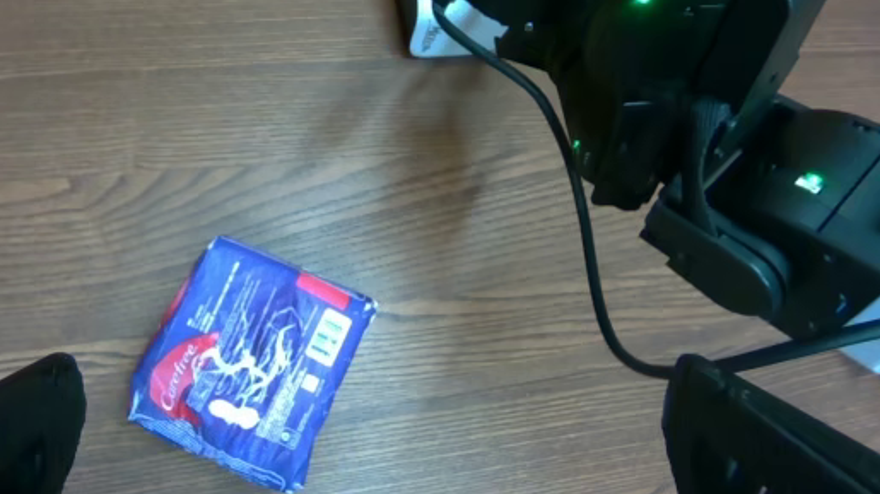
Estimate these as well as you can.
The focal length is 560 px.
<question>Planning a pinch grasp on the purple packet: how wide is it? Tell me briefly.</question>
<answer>I'd estimate 117 mm.</answer>
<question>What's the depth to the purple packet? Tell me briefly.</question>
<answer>339 mm.</answer>
